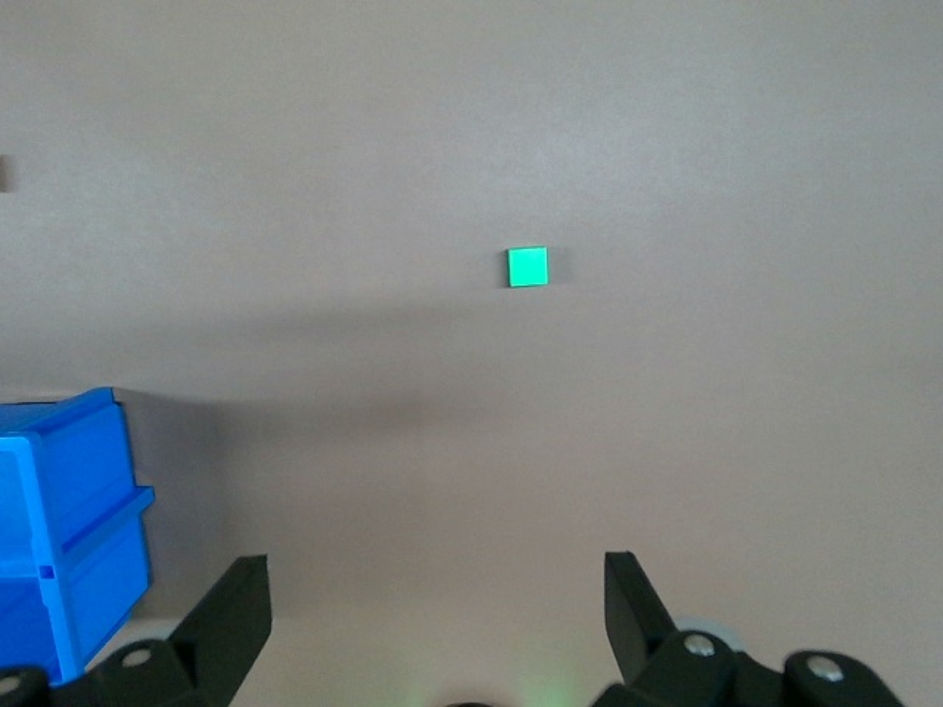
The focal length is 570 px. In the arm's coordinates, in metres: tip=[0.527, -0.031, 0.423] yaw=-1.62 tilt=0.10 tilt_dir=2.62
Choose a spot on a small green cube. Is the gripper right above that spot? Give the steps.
Small green cube: pixel (528, 271)
Where the gripper would land: (479, 328)
Error right in the picture ≈ 0.047 m
Error up in the picture ≈ 0.058 m
Picture right, in the arm's axes = (cos(yaw), sin(yaw)) = (cos(-1.62), sin(-1.62)) = (-0.049, -0.999)
Picture up, in the arm's axes = (-sin(yaw), cos(yaw)) = (0.999, -0.049)
Move = error right * picture right + error up * picture up = 0.047 * (-0.049, -0.999) + 0.058 * (0.999, -0.049) = (0.056, -0.050) m
Target = tip + move = (0.527, -0.031) + (0.056, -0.050) = (0.583, -0.081) m
Distance to move = sqrt(0.056^2 + (-0.050)^2) = 0.075 m
Lined up (within 0.02 m)? 0.075 >= 0.02, so no
